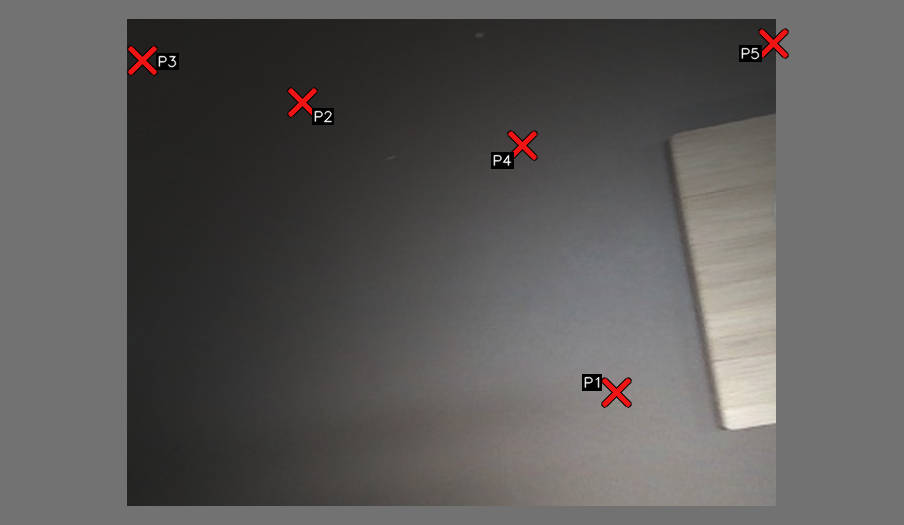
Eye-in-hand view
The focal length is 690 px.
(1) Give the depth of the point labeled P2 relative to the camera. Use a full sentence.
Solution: The range from the camera to the point labeled P2 is 605 mm.
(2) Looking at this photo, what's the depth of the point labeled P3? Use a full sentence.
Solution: The distance between the lens and the point labeled P3 is 630 mm.
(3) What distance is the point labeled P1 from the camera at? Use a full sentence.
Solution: The range from the camera to the point labeled P1 is 546 mm.
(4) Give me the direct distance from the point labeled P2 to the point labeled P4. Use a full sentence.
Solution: The direct distance between the point labeled P2 and the point labeled P4 works out to 195 mm.
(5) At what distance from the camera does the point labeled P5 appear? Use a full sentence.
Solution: In this image, the depth of the point labeled P5 is roughly 551 mm.
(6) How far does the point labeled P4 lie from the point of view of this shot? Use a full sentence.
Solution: The camera is separated from the point labeled P4 by 574 mm.
